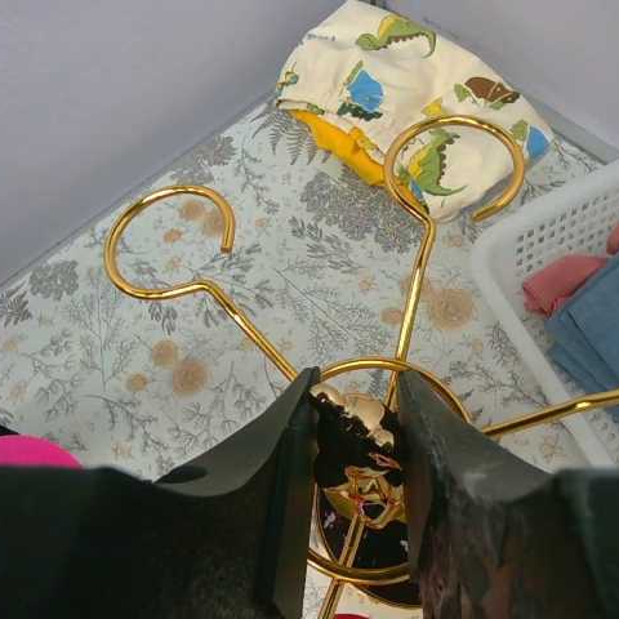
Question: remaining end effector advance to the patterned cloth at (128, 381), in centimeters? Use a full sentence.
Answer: The remaining forward travel before the fingers are even with the patterned cloth at (128, 381) is 19.1 centimeters.

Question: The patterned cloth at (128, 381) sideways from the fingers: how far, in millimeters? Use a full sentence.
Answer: The lateral shift required before the jaws line up with the patterned cloth at (128, 381) is 236 millimeters to the left.

